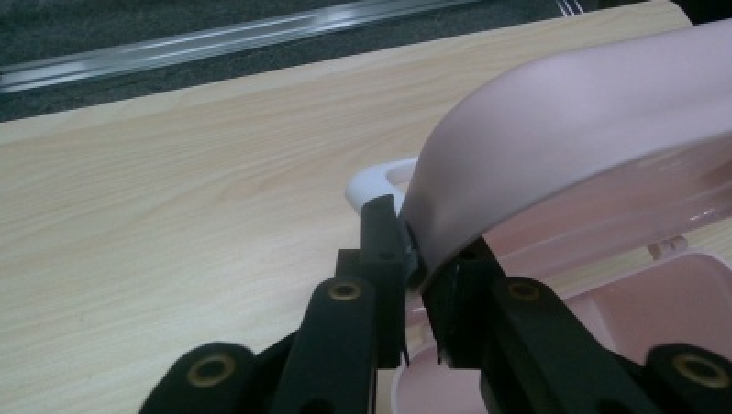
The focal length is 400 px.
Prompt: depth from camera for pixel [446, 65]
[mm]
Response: 403

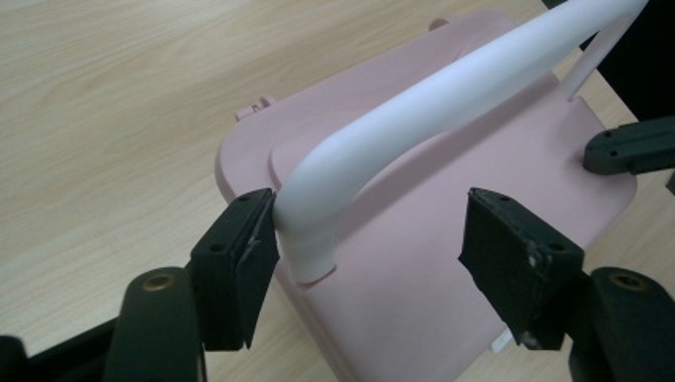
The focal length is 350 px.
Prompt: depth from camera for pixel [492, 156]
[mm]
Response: 183

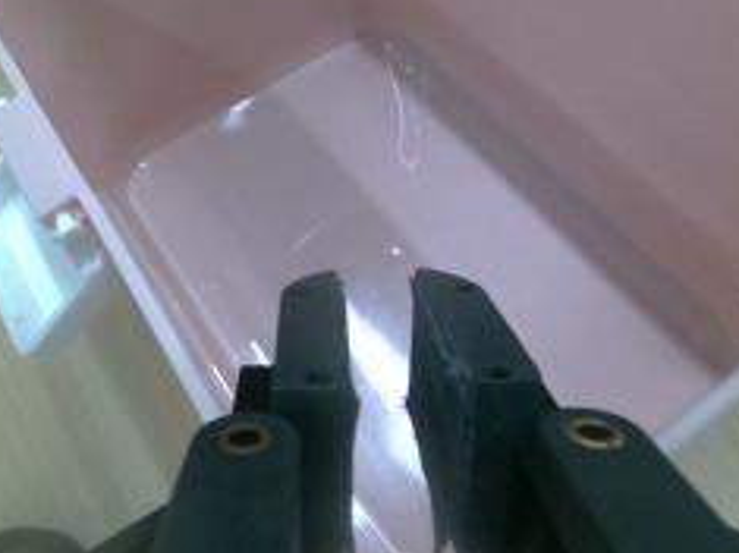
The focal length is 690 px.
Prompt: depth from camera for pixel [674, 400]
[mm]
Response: 221

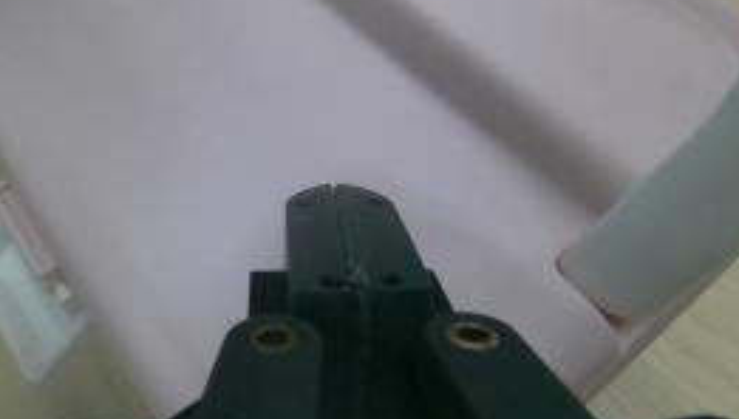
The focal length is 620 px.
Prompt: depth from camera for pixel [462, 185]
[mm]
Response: 108

